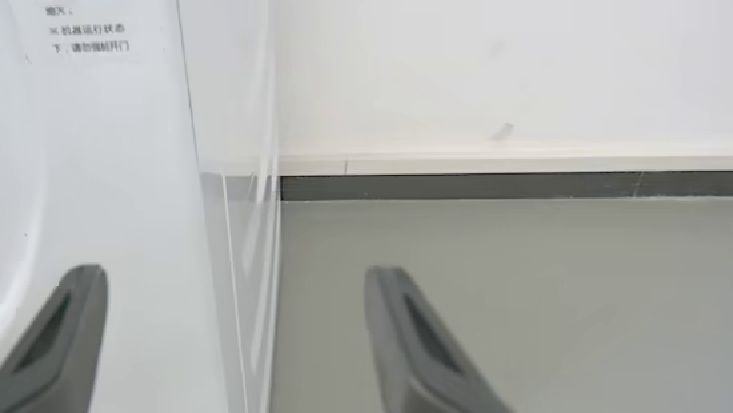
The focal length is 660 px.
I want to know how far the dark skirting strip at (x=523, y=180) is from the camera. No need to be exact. 99 cm
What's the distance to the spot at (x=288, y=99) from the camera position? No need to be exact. 90 cm
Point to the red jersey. red jersey not found
